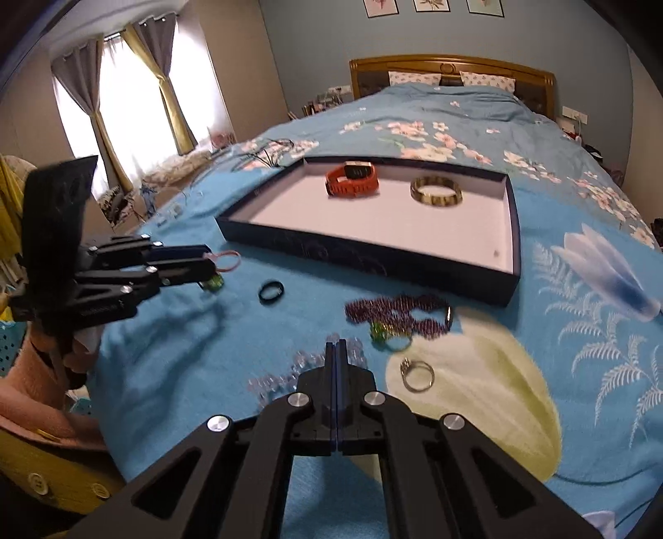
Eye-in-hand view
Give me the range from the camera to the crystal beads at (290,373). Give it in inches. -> Depth: 5.9 inches.
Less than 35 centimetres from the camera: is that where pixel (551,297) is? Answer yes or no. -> yes
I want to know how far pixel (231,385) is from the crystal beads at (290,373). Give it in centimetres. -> Approximately 4.3 centimetres.
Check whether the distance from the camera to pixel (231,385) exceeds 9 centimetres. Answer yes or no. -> yes
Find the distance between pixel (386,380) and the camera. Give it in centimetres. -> Maybe 13.8 centimetres.
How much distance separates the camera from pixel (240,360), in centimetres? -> Somewhere near 16.6 centimetres.
